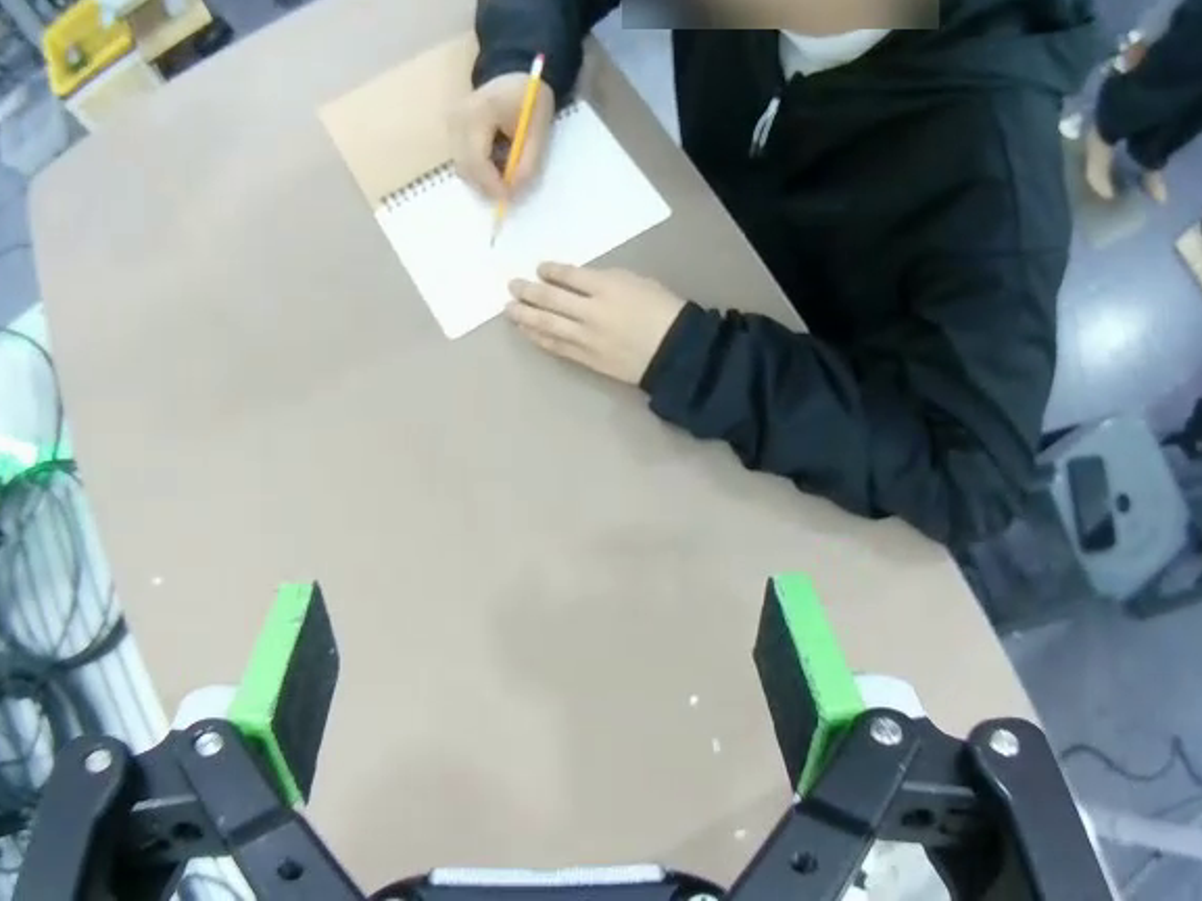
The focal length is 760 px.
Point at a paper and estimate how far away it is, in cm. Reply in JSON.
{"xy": [591, 201], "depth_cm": 60.9}
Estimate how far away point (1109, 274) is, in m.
1.610
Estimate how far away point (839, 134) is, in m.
0.495
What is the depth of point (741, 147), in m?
0.606
